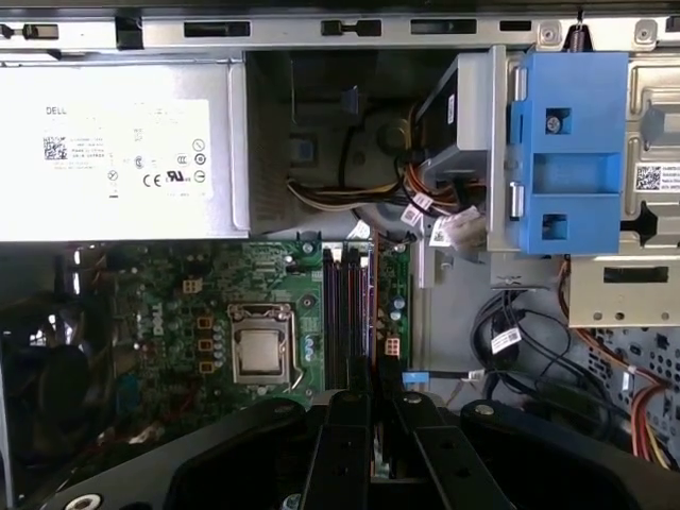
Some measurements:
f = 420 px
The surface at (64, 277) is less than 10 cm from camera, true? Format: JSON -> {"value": false}
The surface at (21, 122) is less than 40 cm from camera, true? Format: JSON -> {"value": true}
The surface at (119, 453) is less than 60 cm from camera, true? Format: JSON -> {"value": true}
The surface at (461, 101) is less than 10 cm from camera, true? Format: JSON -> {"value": false}
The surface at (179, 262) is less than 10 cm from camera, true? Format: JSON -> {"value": false}
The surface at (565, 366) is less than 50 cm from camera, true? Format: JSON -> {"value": true}
